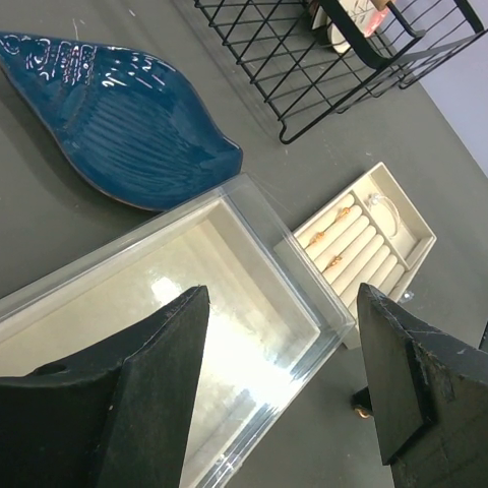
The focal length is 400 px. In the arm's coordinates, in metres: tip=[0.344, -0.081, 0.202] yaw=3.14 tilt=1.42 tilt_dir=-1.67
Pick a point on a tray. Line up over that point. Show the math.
Tray: pixel (271, 336)
Where the gripper would land: (145, 378)
Offset right in the image ≈ 0.080 m
Offset up in the image ≈ 0.033 m
Image right, in the arm's axes = (cos(yaw), sin(yaw)) = (cos(3.14), sin(3.14)) = (-1.000, 0.002)
Image up, in the arm's axes = (-sin(yaw), cos(yaw)) = (-0.002, -1.000)
Move = offset right × image right + offset up × image up = 0.080 × (-1.000, 0.002) + 0.033 × (-0.002, -1.000) = (-0.080, -0.033) m
New position = tip + move = (0.344, -0.081) + (-0.080, -0.033) = (0.264, -0.114) m
Length of the move = √((-0.080)² + (-0.033)²) = 0.087 m
Lined up before moving (within 0.02 m)? 0.087 ≥ 0.02, so no
